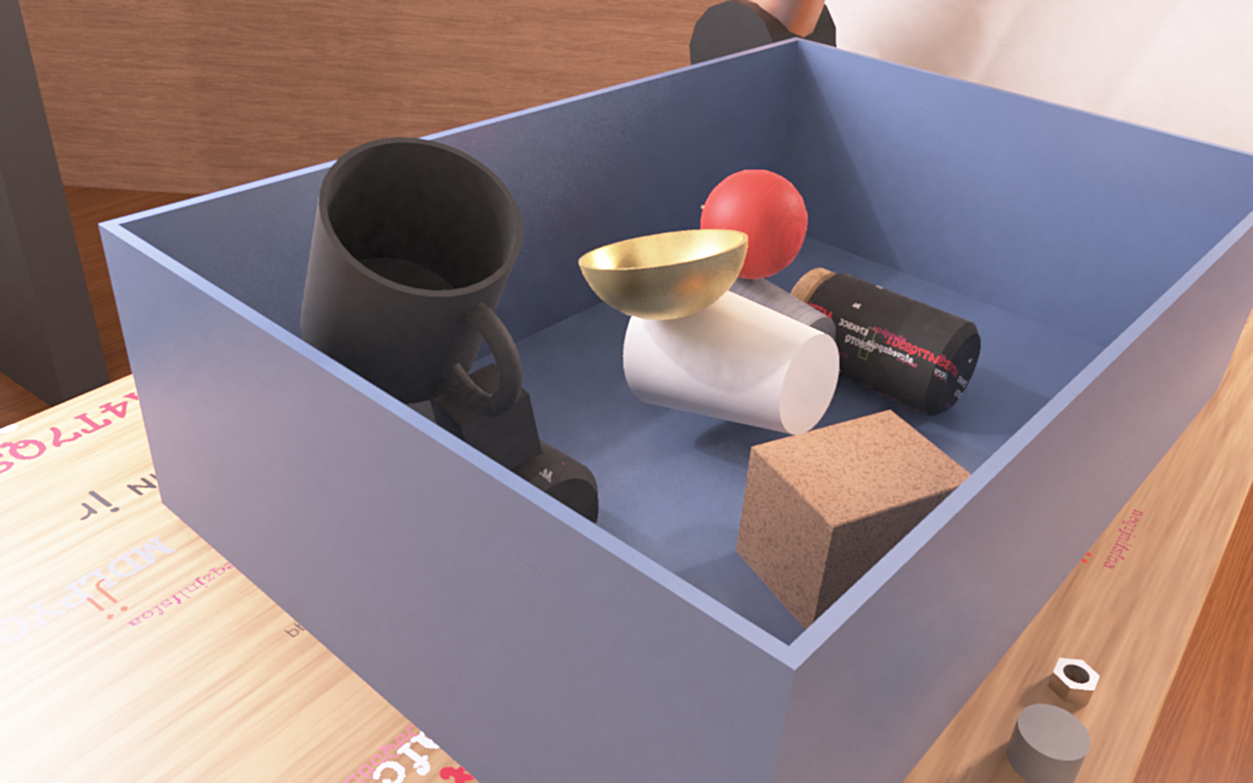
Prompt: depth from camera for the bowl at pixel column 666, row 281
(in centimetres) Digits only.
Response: 54.2

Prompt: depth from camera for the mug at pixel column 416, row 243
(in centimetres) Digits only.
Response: 51.0

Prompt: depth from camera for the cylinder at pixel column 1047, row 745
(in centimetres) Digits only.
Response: 46.0

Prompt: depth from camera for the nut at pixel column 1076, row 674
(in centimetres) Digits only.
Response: 51.8

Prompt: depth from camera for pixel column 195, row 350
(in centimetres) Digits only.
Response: 48.2

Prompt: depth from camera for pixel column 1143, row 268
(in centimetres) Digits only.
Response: 76.8

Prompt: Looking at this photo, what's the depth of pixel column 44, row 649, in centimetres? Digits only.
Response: 49.9

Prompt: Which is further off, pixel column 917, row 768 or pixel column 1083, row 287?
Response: pixel column 1083, row 287

